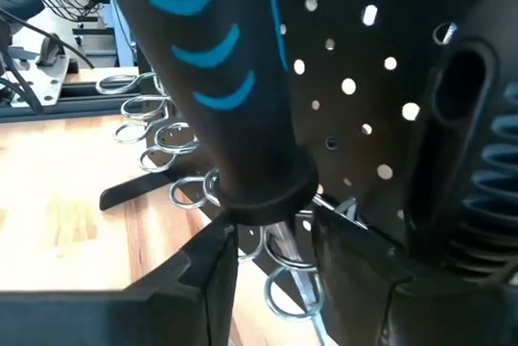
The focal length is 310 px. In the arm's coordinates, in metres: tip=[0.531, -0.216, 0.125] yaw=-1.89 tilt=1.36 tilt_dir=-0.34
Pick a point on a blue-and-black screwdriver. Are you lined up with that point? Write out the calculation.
Blue-and-black screwdriver: pixel (224, 96)
Where the gripper would land if lowered straight down: (273, 224)
Gap right in the picture: about -0.019 m
Gap up in the picture: about -0.015 m (as if seen from straight overhead; perspective puts the point's pixel above the landing spot)
Picture right, in the arm's axes = (cos(yaw), sin(yaw)) = (cos(-1.89), sin(-1.89)) = (-0.314, -0.949)
Picture up, in the arm's axes = (-sin(yaw), cos(yaw)) = (0.949, -0.314)
Move = gap right * picture right + gap up * picture up = -0.019 * (-0.314, -0.949) + (-0.015) * (0.949, -0.314) = (-0.008, 0.023) m
Target = tip + move = (0.531, -0.216) + (-0.008, 0.023) = (0.523, -0.193) m
Length of the move = sqrt((-0.008)^2 + 0.023^2) = 0.024 m
Lined up (within 0.02 m)? 0.024 >= 0.02, so no
